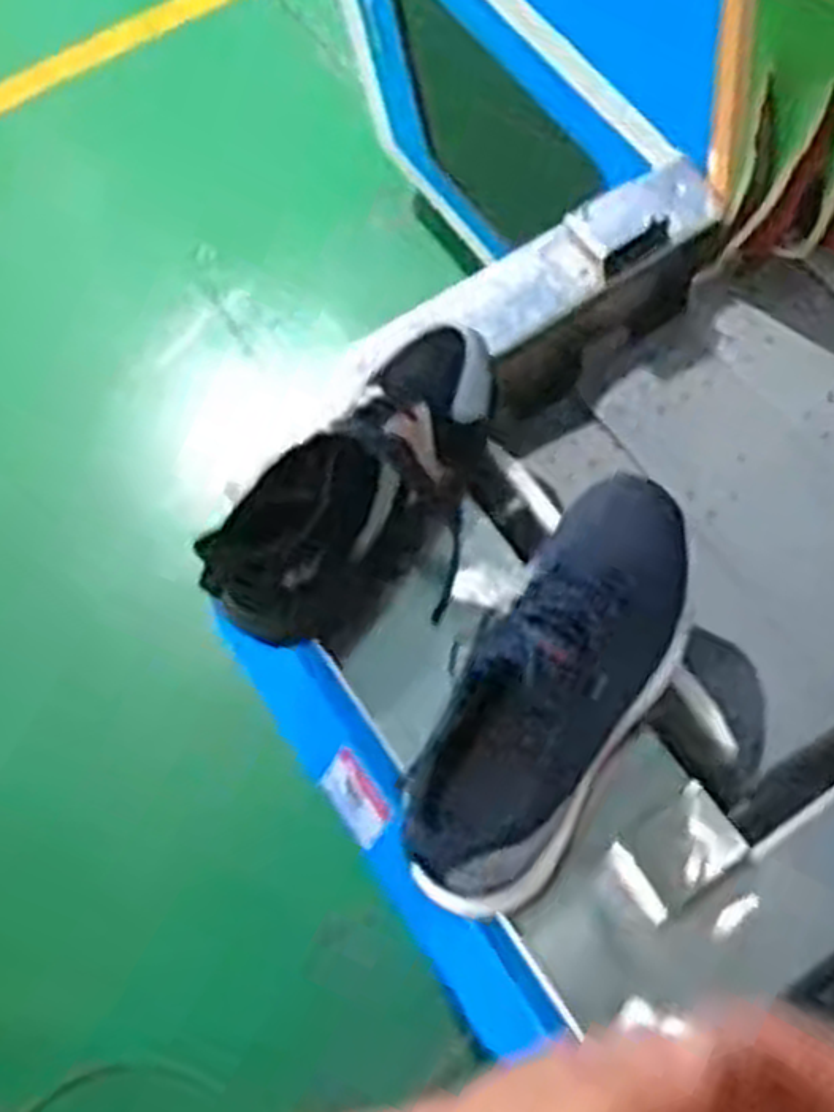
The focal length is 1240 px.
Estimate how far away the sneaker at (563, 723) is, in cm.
82.1
